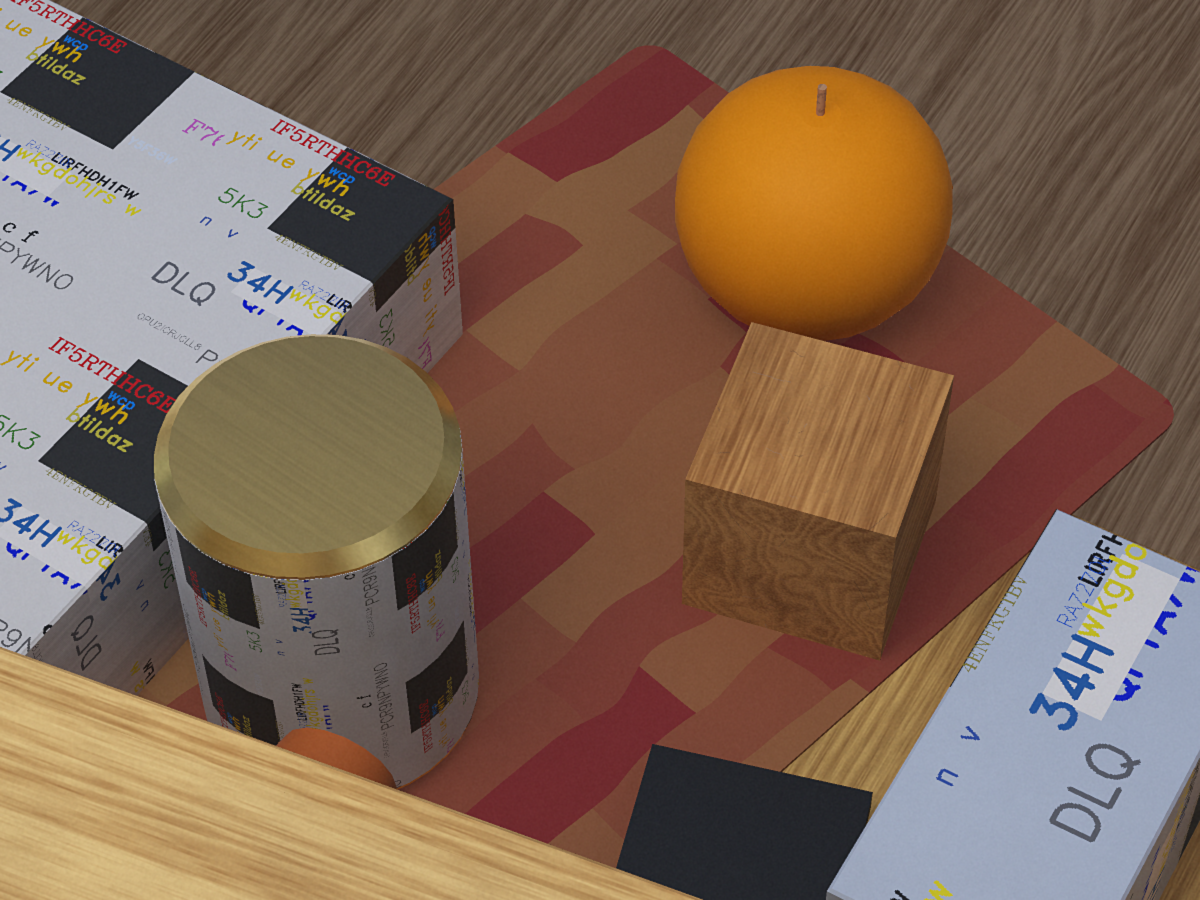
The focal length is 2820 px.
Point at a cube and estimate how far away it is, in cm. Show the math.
Location: (814, 489)
Edges: (771, 628), (851, 348)
Apparent size = sqrt((851 - 771)**2 + (628 - 348)**2) = 291 px
Physical size ~ 8.0 cm
Depth = focal length * physical size / apparent size = 2820 * 8.0 / 291 = 77.5 cm
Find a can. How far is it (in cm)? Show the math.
Location: (324, 547)
Edges: (175, 575), (469, 553)
Apparent size = sqrt((469 - 175)**2 + (575 - 553)**2) = 295 px
Physical size ~ 7.2 cm
Depth = focal length * physical size / apparent size = 2820 * 7.2 / 295 = 68.8 cm
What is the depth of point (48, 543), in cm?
71.8
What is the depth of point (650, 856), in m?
0.720
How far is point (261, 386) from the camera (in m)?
0.685
